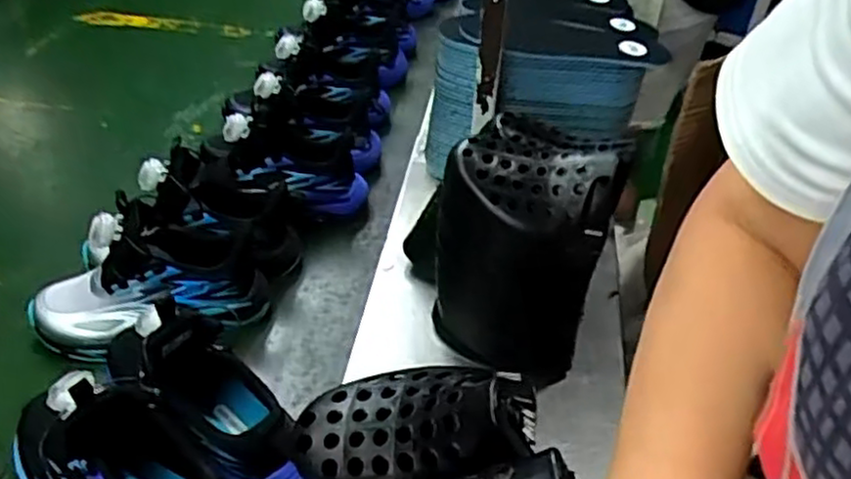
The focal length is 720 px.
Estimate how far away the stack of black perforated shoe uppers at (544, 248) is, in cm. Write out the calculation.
Edges: (553, 126), (482, 364)
Physical span ≈ 20.1 cm
Apparent span = √((553 - 482)² + (364 - 126)²) = 248 px
Depth = focal length × physical span / apparent span = 720 × 20.1 / 248 = 58.4 cm
